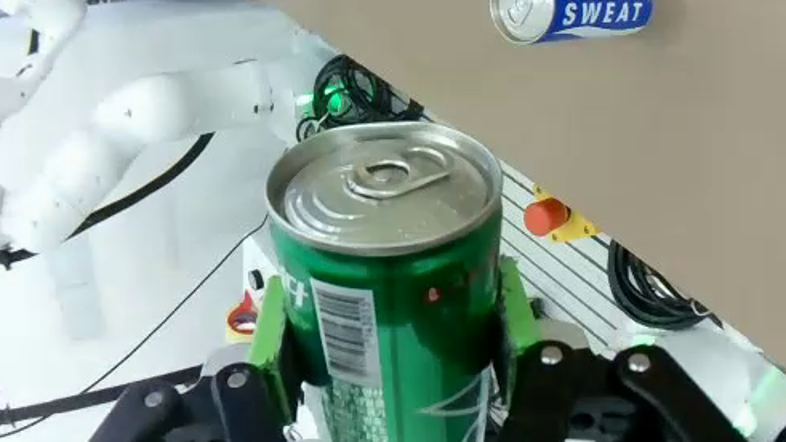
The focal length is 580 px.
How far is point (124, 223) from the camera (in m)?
2.014
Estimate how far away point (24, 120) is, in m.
1.581
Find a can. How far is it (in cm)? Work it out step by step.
Pixel: (384, 210)
Opposite edges: (285, 303), (495, 303)
Apparent size = 495 − 285 = 210 px
Real size ≈ 4.5 cm
Distance from the camera = focal length × real size ÷ apparent size = 580 × 4.5 ÷ 210 = 12.4 cm
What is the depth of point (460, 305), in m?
0.114
